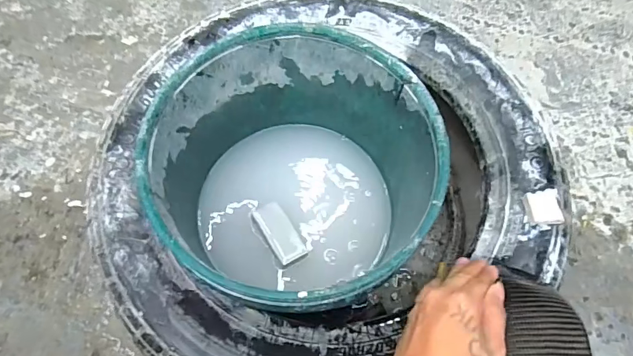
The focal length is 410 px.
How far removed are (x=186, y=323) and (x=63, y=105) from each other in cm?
61.6

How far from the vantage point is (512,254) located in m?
0.467

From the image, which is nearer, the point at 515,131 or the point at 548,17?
the point at 515,131

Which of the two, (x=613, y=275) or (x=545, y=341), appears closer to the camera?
(x=545, y=341)

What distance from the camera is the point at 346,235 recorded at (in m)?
0.571

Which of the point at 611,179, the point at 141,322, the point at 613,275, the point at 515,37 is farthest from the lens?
the point at 515,37

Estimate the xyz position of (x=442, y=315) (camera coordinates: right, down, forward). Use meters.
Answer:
(0.101, 0.110, 0.327)

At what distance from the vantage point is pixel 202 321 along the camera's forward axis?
1.392 ft

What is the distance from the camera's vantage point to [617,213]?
29.46 inches

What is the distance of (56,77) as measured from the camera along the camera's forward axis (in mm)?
849

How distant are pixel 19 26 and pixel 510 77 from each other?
1.016 metres

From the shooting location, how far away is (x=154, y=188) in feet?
1.302

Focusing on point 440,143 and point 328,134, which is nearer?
point 440,143

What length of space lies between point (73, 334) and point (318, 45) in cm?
56.3

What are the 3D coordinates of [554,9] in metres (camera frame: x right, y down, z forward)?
(0.585, -0.415, 1.009)

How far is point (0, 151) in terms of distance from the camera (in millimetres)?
774

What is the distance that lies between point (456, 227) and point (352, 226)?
0.659 ft

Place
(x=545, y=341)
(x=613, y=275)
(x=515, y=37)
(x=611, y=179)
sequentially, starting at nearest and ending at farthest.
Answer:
(x=545, y=341) → (x=613, y=275) → (x=611, y=179) → (x=515, y=37)

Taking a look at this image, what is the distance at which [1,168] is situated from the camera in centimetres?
75.4

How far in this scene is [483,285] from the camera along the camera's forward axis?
369 millimetres

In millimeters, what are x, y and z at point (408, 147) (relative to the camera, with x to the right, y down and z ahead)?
(112, -37, 501)

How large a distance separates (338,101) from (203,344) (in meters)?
0.345

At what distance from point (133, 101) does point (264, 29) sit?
20.5 cm
